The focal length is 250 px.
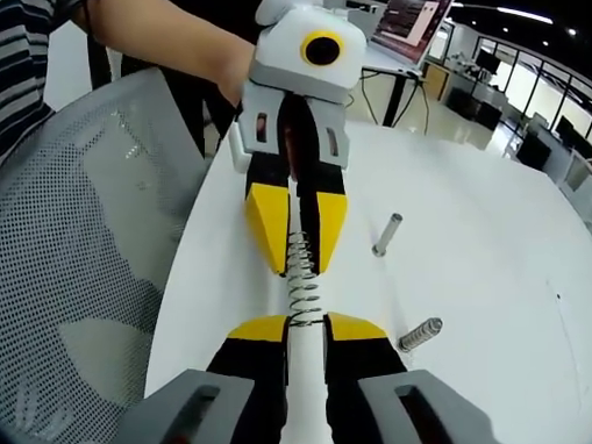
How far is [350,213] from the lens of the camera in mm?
313

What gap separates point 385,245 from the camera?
0.260 m

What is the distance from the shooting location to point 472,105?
3367 millimetres

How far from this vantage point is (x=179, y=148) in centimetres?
30.0

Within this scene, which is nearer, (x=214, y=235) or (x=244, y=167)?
(x=244, y=167)

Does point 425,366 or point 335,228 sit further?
point 425,366

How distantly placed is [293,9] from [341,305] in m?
0.244

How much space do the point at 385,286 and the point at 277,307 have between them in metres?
0.114

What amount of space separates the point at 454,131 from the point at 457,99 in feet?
4.676

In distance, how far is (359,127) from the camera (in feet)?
1.703

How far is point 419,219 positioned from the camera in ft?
1.052

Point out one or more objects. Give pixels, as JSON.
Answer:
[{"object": "grey mesh chair", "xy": [56, 271]}]

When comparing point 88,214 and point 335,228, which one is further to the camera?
point 88,214

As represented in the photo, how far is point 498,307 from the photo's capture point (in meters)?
0.222

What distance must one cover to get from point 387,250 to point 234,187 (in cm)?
21.2

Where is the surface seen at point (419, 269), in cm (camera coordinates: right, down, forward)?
(14.4, 5.7, 26.0)

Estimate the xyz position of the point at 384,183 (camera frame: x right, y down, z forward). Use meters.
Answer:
(0.141, -0.061, 0.372)

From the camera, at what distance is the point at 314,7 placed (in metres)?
0.120
